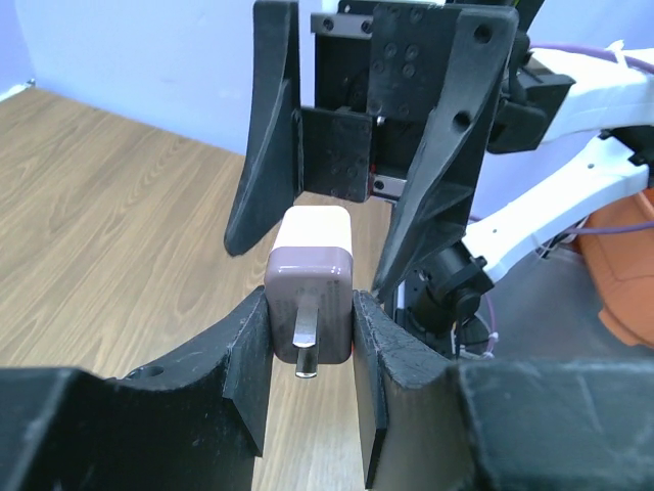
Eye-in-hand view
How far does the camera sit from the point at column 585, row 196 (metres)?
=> 0.421m, roughly.
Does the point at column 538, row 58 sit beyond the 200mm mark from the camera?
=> Yes
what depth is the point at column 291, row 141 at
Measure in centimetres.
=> That's 20.7cm.
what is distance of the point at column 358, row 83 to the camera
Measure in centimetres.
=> I'd estimate 20.8cm.
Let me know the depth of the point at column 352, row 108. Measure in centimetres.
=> Estimated at 21.5cm.
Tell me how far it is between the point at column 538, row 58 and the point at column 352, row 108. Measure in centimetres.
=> ~19.3cm
